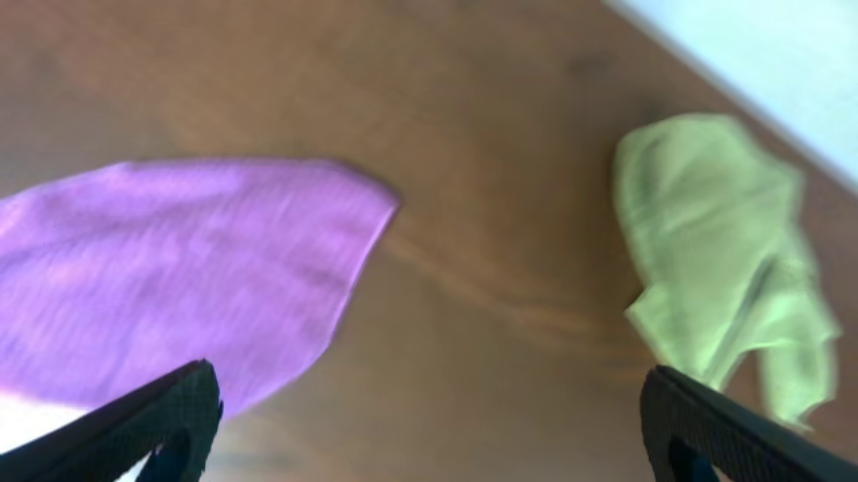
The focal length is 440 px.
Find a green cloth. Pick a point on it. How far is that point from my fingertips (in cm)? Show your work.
Where the fingertips would meet: at (424, 398), depth ~ 9.5 cm
Green cloth: at (707, 194), depth ~ 40.6 cm
Forward = object depth - fingertip depth = 40.6 - 9.5 = 31.1 cm
Right of the fingertips ~ 26.6 cm
Down from the fingertips ~ -7.7 cm
Distance = sqrt(forward**2 + right**2 + down**2) = sqrt(31.1**2 + 26.6**2 + (-7.7)**2) = 41.6 cm
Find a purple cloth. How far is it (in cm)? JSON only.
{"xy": [180, 261], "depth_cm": 33.1}
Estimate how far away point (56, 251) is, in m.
0.311
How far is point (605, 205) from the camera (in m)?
0.432
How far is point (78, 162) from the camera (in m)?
0.321
